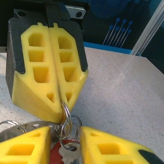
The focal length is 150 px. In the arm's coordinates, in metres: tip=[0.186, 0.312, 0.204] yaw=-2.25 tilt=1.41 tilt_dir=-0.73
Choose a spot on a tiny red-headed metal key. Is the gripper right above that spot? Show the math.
Tiny red-headed metal key: at (56, 149)
Spot straight below the gripper: (61, 142)
Offset right in the picture ~ -0.002 m
Offset up in the picture ~ -0.002 m
Picture right, in the arm's axes = (cos(yaw), sin(yaw)) = (cos(-2.25), sin(-2.25)) = (-0.628, -0.778)
Picture up, in the arm's axes = (-sin(yaw), cos(yaw)) = (0.778, -0.628)
Move = offset right * picture right + offset up * picture up = -0.002 * (-0.628, -0.778) + (-0.002) * (0.778, -0.628) = (0.000, 0.003) m
New position = tip + move = (0.186, 0.312) + (0.000, 0.003) = (0.186, 0.315) m
Distance to move = sqrt(0.000**2 + 0.003**2) = 0.003 m
Lined up (within 0.02 m)? 0.003 < 0.02, so yes
